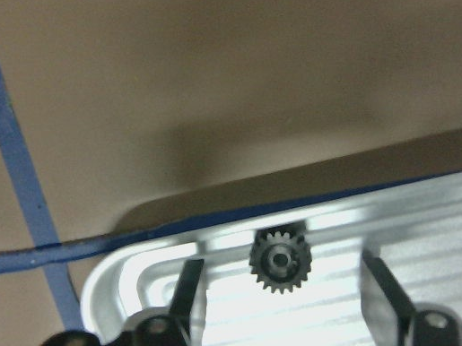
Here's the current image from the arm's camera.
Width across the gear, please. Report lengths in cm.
2.1 centimeters
